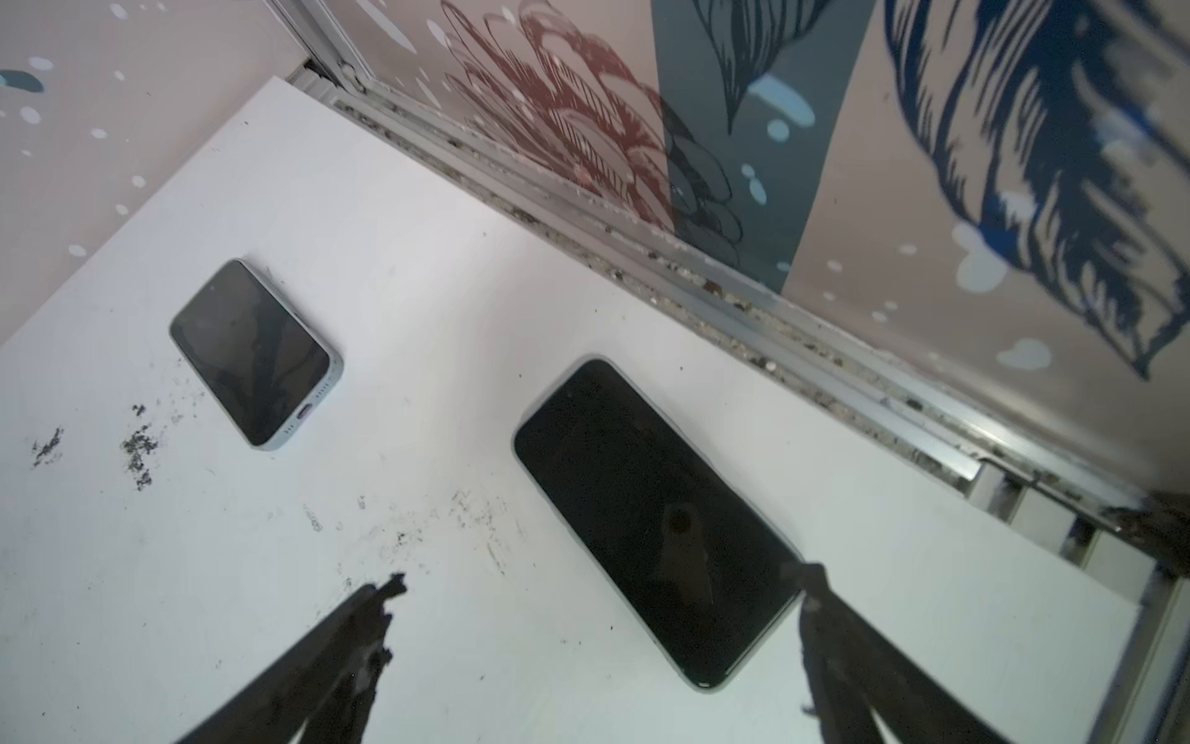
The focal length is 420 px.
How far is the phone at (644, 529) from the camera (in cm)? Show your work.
Real span ≈ 7.1 cm
Edges: (603, 570), (710, 466)
Apparent span = √((710 − 603)² + (570 − 466)²) = 149 px
Distance = focal length × real span ÷ apparent span = 420 × 7.1 ÷ 149 = 20.0 cm
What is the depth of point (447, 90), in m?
0.362
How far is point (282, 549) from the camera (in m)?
0.251
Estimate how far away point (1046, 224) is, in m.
0.142
